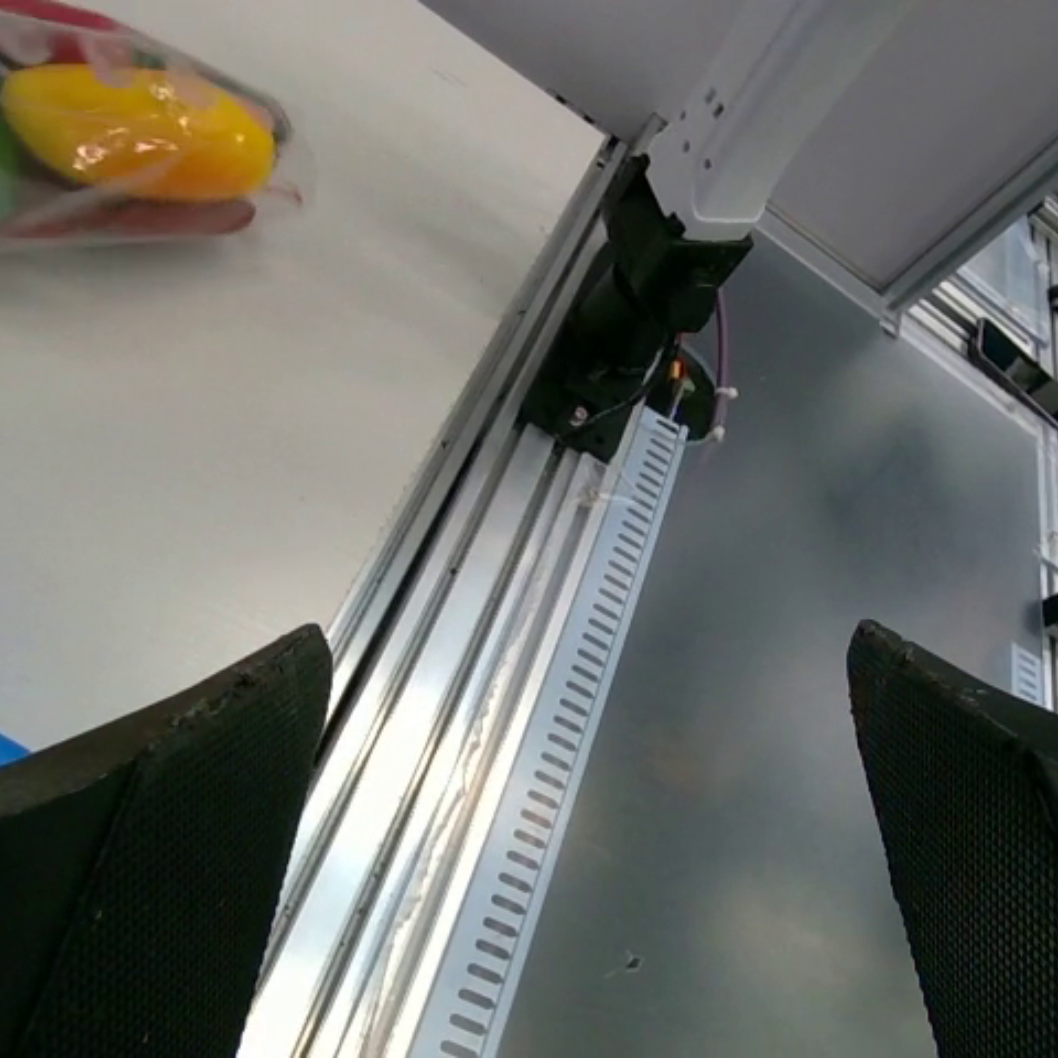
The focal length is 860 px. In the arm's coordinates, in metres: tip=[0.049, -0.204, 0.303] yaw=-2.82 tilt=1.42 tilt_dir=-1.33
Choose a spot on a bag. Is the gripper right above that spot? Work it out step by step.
Bag: pixel (42, 126)
Where the gripper would land: (272, 868)
Error right in the image: about -0.172 m
Error up in the image: about 0.307 m
Image right, in the arm's axes = (cos(yaw), sin(yaw)) = (cos(-2.82), sin(-2.82)) = (-0.949, -0.316)
Image up, in the arm's axes = (-sin(yaw), cos(yaw)) = (0.316, -0.949)
Move = error right * image right + error up * image up = -0.172 * (-0.949, -0.316) + 0.307 * (0.316, -0.949) = (0.260, -0.237) m
Goal = tip + move = (0.049, -0.204) + (0.260, -0.237) = (0.309, -0.441) m
Length of the move = sqrt(0.260^2 + (-0.237)^2) = 0.352 m
Lined up (within 0.02 m)? 0.352 >= 0.02, so no
